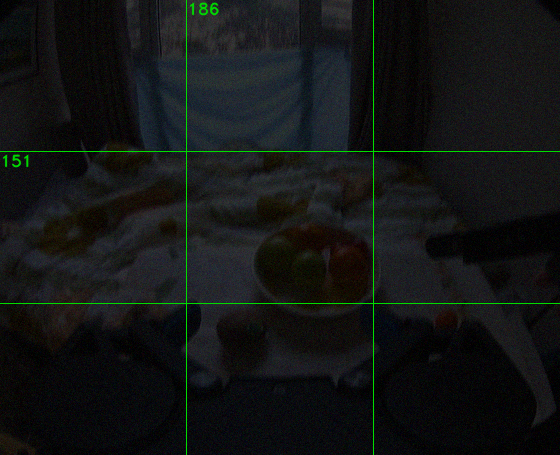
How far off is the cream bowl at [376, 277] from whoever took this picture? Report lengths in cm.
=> Estimated at 36.3 centimeters.
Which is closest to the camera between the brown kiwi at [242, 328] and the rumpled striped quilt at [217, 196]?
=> Closer: the brown kiwi
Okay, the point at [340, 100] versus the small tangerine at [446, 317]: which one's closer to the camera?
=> I'd say the small tangerine at [446, 317].
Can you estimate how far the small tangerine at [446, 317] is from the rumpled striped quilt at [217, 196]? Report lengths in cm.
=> About 82.6 centimeters.
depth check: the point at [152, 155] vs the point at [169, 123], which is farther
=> The farther one is the point at [169, 123].
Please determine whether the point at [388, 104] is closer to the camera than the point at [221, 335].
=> nope
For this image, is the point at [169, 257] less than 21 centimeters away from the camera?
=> nope
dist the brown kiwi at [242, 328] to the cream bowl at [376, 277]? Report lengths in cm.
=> approx 20.4 centimeters
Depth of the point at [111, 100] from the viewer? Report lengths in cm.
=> 108.3 centimeters.
